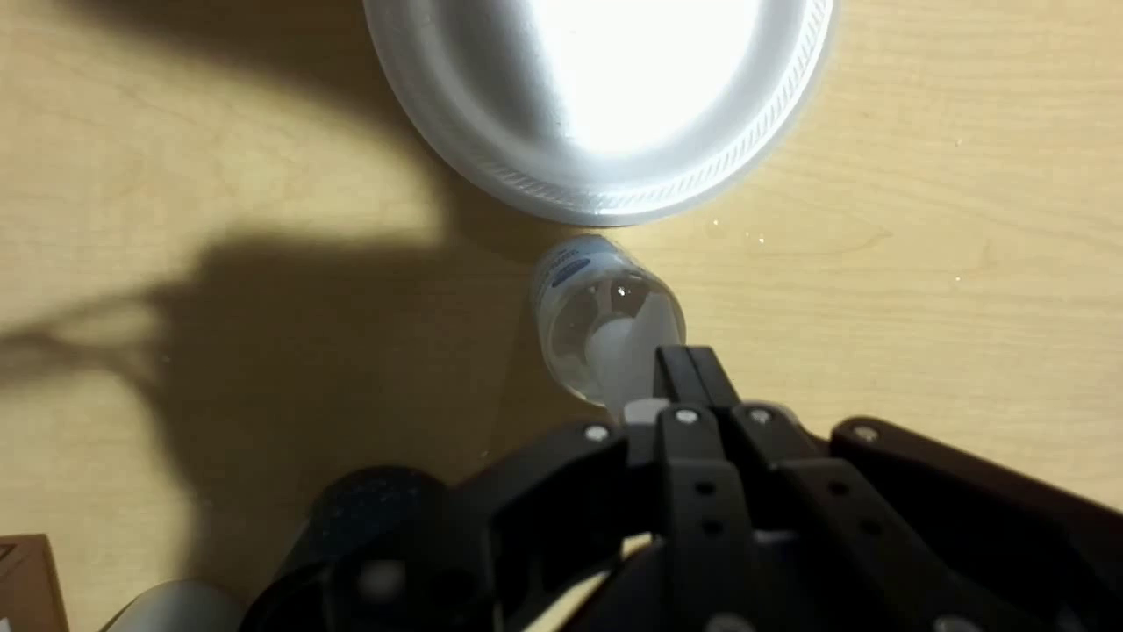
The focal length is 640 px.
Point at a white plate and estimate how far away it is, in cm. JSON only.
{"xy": [598, 106], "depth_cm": 31.9}
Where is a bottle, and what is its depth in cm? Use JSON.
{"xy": [594, 323], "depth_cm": 23.8}
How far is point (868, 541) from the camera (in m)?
0.086
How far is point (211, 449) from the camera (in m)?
0.344
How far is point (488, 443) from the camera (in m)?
0.364
